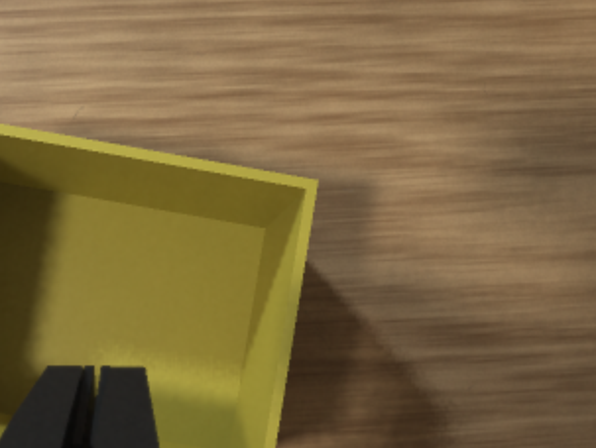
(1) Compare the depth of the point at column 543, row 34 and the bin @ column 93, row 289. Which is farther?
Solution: the point at column 543, row 34
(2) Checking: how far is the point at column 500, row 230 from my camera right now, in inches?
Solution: 11.6 inches
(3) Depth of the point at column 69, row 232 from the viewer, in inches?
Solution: 10.4 inches
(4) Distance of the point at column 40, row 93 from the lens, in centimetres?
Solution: 27.2 centimetres
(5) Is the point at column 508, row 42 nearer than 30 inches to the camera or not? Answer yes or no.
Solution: yes
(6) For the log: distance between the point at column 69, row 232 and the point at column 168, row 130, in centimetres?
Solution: 4.7 centimetres
